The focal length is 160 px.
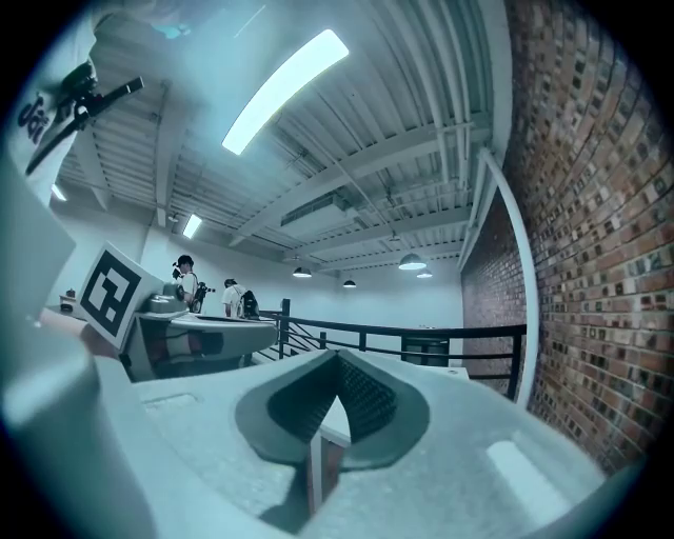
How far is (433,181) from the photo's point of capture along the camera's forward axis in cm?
188.0

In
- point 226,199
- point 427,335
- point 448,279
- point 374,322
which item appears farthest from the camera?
point 374,322

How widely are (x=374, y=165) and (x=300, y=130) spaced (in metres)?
0.94

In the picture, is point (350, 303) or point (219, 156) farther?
point (350, 303)

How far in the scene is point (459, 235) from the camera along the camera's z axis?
372.2cm

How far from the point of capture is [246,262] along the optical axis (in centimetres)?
452.0

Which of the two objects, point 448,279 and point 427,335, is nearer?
point 427,335

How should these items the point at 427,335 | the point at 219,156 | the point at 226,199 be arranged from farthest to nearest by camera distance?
the point at 226,199, the point at 219,156, the point at 427,335

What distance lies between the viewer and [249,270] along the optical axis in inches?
179.42

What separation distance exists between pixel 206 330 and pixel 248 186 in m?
3.02

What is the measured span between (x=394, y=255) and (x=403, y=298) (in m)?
2.04

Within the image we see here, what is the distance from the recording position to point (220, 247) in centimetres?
391.7

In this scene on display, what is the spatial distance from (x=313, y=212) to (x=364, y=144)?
4.358 feet

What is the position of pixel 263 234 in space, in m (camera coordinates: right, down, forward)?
(-2.078, -1.082, 4.148)

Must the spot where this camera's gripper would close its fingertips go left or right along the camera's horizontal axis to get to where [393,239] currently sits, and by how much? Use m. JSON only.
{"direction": "right", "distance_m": 1.070}

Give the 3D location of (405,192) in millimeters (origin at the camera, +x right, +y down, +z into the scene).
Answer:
(971, -1160, 2040)

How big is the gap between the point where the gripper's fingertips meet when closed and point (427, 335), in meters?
1.45

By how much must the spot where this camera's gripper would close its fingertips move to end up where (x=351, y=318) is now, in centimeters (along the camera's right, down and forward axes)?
(60.9, 206.2, 709.6)

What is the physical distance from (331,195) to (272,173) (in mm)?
979

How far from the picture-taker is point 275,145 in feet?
5.25

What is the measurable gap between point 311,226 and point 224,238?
287.1 cm

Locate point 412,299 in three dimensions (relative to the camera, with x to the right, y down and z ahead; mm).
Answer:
(2967, 1067, 6001)

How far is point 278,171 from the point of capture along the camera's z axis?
203.5 cm

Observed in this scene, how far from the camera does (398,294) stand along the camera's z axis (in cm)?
629.9

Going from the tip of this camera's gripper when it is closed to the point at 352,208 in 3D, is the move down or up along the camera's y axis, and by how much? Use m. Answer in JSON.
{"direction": "up", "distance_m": 1.088}

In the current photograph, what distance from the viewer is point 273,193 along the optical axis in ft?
8.26

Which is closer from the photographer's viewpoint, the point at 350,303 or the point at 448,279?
the point at 448,279
